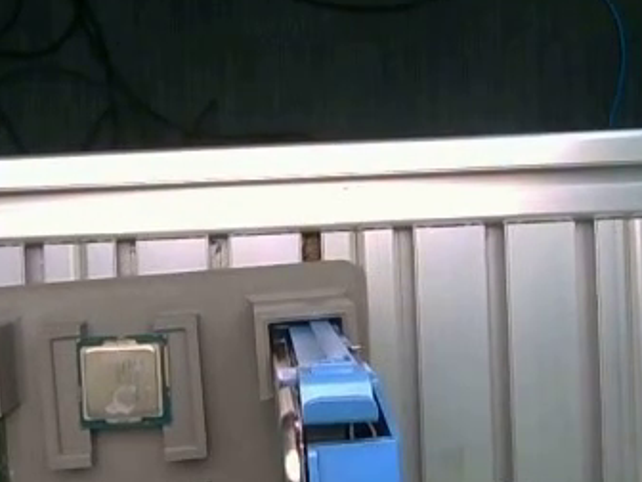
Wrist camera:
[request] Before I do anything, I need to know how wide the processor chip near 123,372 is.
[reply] Somewhere near 34 mm.
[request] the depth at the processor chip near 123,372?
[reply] Estimated at 304 mm.
